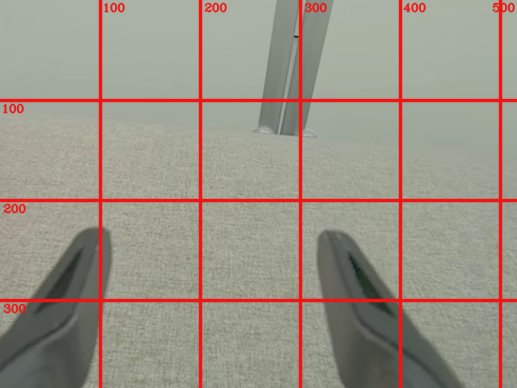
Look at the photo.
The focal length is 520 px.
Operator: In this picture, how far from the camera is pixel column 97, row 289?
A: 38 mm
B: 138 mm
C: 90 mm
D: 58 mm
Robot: C
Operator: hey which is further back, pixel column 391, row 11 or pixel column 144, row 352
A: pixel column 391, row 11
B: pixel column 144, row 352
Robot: A
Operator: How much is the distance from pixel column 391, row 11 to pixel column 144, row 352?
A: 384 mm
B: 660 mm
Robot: B
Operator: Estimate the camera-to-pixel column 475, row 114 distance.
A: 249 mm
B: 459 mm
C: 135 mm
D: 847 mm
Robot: D
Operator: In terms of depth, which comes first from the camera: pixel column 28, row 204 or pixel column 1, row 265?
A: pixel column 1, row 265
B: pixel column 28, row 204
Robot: A
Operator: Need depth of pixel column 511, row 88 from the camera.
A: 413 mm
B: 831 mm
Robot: B
